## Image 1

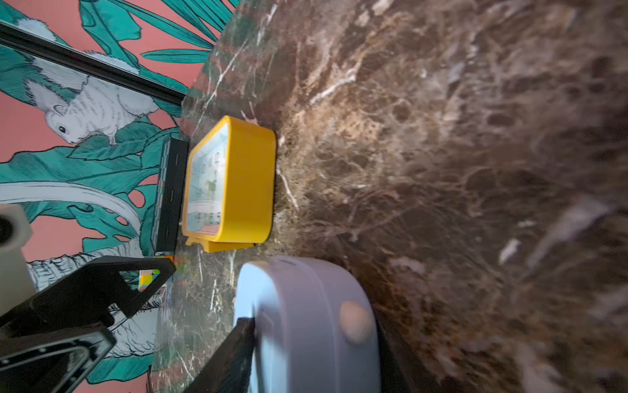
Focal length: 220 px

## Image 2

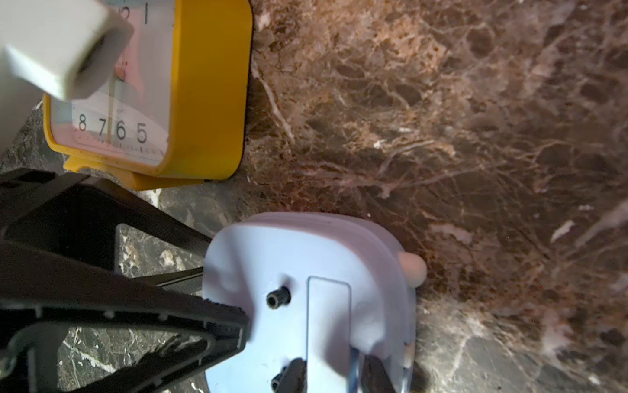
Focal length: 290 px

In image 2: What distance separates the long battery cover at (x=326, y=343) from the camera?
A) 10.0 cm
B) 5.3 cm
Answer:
A
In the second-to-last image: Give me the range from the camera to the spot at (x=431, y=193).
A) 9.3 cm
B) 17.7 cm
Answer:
A
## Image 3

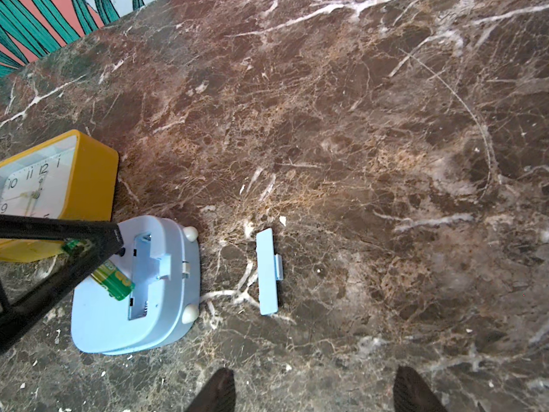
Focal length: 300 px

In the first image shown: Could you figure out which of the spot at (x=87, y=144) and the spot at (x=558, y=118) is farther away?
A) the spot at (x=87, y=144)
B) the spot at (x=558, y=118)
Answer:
A
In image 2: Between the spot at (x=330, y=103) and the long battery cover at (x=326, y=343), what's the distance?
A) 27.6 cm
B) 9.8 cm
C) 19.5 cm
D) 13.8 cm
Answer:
B
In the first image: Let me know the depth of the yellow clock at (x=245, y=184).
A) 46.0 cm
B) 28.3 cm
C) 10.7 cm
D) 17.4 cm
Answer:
D
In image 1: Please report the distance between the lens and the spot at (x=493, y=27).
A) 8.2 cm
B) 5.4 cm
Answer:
A
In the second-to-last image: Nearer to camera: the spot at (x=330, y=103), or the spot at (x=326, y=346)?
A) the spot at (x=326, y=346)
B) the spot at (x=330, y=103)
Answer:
A
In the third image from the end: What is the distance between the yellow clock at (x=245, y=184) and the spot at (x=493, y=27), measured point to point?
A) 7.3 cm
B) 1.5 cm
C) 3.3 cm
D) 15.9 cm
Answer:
D
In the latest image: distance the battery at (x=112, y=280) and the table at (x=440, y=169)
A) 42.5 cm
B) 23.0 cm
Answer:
B
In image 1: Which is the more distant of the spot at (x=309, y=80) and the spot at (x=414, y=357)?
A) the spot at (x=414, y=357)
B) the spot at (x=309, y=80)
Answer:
B
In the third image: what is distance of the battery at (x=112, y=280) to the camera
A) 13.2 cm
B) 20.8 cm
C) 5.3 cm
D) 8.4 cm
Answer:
B
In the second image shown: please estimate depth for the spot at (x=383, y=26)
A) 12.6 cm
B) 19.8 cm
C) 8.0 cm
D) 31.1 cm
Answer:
A
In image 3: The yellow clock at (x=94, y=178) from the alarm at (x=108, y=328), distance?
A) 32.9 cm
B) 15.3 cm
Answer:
B
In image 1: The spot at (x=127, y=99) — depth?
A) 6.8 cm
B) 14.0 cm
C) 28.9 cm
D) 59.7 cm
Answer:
D
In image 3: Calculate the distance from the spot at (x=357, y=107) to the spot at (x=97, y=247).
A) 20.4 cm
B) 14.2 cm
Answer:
A
